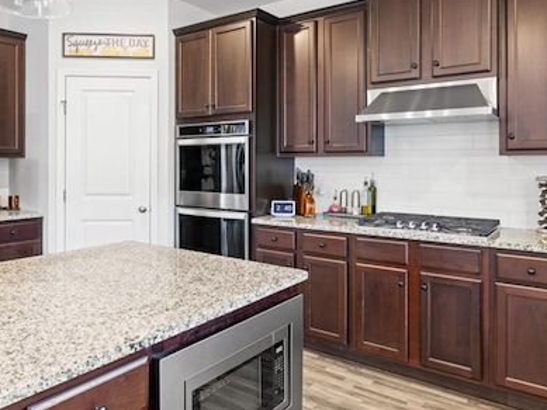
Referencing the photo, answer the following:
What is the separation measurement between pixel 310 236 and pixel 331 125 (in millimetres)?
848

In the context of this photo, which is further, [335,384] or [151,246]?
[335,384]

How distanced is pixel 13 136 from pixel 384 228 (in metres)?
3.03

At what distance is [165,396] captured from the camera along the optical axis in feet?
3.99

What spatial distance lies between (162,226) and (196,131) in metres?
0.84

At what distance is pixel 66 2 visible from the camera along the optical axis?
5.31 ft

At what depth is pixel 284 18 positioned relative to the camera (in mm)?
3606

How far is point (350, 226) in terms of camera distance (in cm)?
315

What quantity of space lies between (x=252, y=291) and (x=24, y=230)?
280 cm

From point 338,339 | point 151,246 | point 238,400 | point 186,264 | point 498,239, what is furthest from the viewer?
point 338,339

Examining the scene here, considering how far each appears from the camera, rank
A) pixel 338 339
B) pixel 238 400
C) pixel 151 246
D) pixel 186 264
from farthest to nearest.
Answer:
pixel 338 339, pixel 151 246, pixel 186 264, pixel 238 400

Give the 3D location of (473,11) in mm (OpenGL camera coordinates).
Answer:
(1161, 1140, -2820)

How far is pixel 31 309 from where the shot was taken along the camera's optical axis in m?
1.25

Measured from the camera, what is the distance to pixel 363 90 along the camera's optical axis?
10.9 ft

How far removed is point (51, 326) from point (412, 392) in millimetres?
2356

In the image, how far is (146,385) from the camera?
1184 millimetres

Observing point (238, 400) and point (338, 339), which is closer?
point (238, 400)

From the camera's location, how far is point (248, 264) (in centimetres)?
190

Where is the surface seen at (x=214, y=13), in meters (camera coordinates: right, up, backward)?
(-0.55, 1.79, -4.21)

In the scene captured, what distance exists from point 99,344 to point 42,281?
0.63 m

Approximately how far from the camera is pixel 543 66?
2752mm

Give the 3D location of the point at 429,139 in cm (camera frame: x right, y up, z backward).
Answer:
(108, 47, -341)

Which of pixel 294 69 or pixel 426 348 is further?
pixel 294 69
